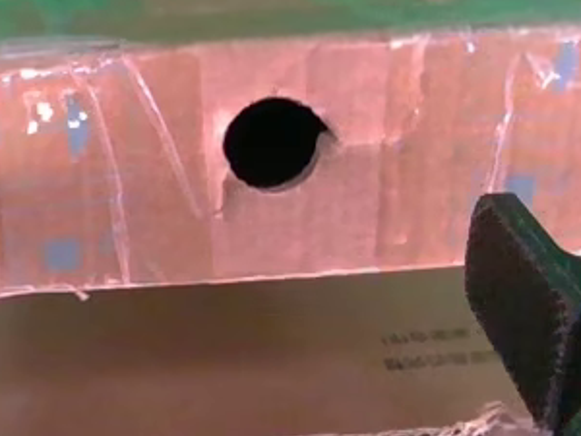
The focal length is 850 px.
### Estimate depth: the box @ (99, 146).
14.8 cm.

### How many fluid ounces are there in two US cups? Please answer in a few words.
Sixteen US fluid ounces

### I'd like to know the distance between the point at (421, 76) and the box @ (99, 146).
5.9 cm.

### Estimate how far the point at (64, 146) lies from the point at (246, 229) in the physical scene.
3.9 cm.

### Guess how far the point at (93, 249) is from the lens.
15.8 cm.

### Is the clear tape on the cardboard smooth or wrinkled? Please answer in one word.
Wrinkled

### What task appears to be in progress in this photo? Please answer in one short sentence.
A gripper appears to be approaching or inspecting a cardboard surface, although the exact task is unclear.

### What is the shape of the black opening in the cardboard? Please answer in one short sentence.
The opening is roughly round.

